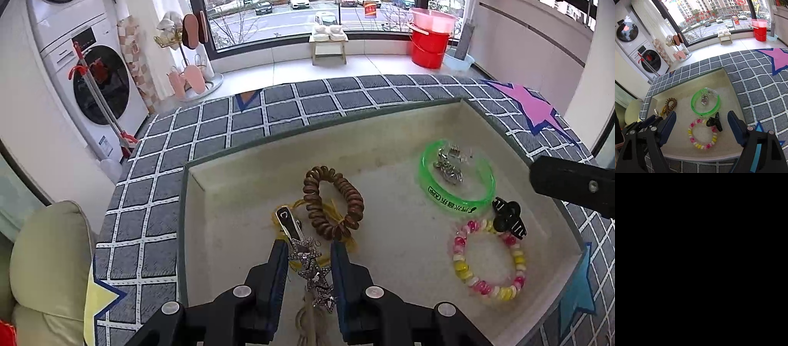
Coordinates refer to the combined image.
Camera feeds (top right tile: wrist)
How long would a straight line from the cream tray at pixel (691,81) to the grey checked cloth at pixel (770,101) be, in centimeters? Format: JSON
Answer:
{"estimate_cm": 22.1}
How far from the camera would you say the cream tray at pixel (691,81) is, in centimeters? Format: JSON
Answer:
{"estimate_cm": 24.1}
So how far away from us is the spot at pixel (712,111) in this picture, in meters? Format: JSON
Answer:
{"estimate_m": 0.169}
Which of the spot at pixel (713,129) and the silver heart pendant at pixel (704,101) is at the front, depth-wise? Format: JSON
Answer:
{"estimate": "spot at pixel (713,129)"}
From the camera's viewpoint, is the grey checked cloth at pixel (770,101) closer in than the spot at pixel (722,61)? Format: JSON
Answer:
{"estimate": true}
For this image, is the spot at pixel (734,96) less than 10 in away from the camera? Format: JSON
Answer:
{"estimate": true}
